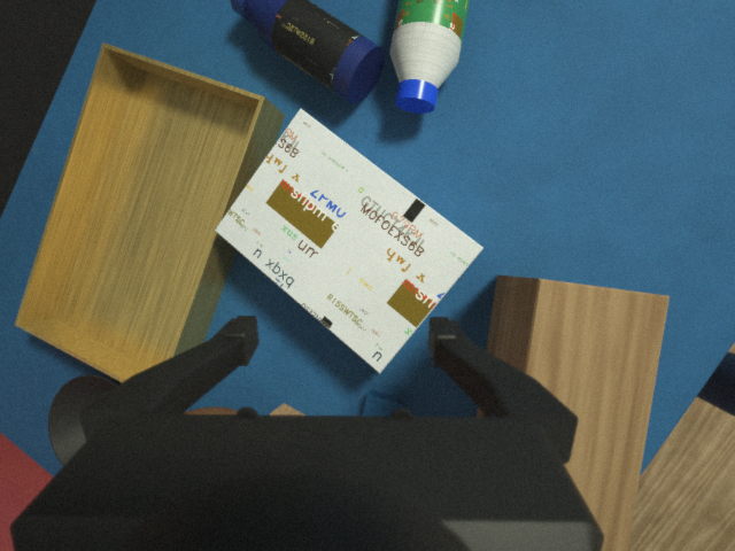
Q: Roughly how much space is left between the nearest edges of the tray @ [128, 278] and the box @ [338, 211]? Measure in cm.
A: 0.6
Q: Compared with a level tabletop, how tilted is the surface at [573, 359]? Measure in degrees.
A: 0
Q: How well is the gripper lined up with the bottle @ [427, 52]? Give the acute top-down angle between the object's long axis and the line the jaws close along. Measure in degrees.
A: 80
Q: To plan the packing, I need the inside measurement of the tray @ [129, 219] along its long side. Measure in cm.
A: 25.8
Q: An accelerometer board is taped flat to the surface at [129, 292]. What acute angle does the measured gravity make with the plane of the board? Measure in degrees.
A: 90
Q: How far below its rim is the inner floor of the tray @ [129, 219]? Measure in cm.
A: 3.6
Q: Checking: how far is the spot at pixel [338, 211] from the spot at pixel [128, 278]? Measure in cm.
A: 23.4
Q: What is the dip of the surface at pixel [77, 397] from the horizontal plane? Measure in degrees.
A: 52
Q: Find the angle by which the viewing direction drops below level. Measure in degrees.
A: 78
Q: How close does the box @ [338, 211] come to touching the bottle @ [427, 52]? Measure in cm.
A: 4.8
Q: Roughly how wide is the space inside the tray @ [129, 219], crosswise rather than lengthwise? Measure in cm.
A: 15.5
